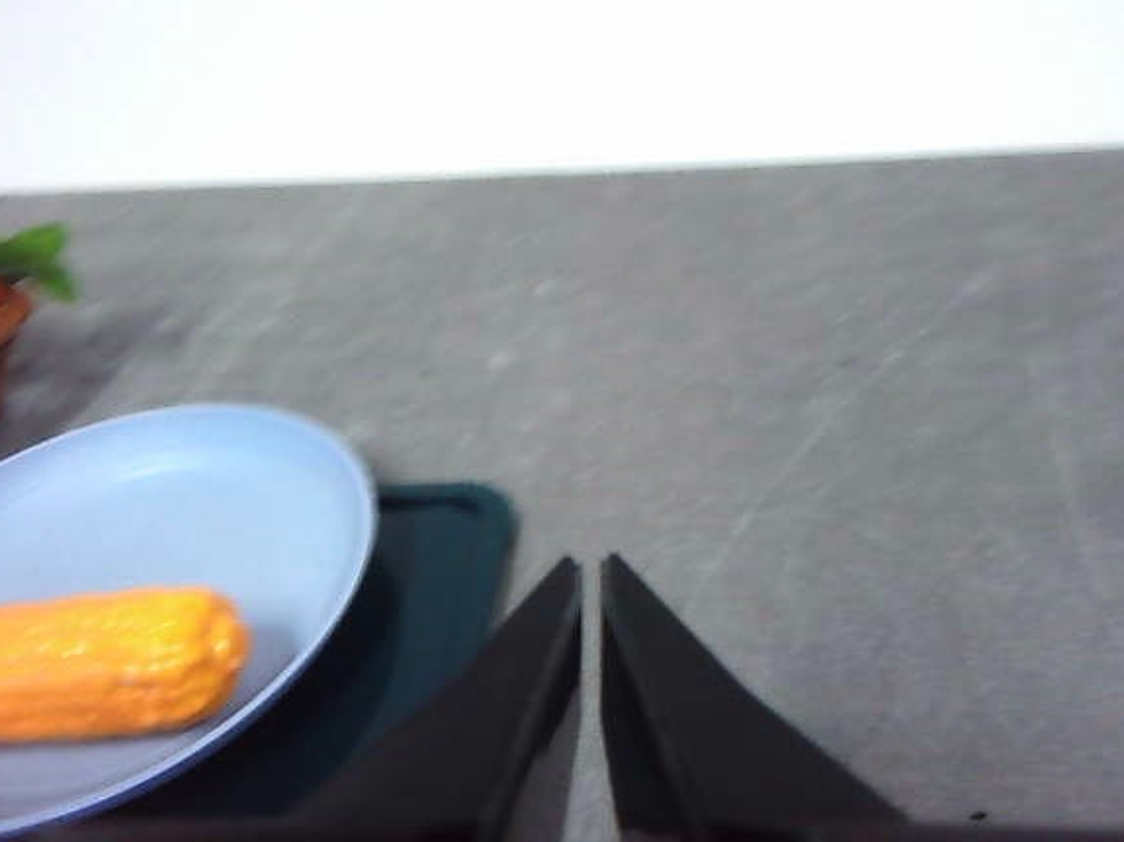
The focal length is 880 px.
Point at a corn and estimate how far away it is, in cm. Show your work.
Location: (137, 661)
Opposite edges: (87, 594), (101, 736)
Span in the image = √((101 - 87)² + (736 - 594)²) = 143 px
True span ≈ 4.4 cm
Distance = focal length × true span / span in the image = 880 × 4.4 / 143 = 27.1 cm
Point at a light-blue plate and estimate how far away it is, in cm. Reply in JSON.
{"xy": [247, 501], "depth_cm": 38.6}
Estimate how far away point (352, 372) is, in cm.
48.6
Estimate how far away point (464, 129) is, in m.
0.70
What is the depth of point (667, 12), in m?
0.65
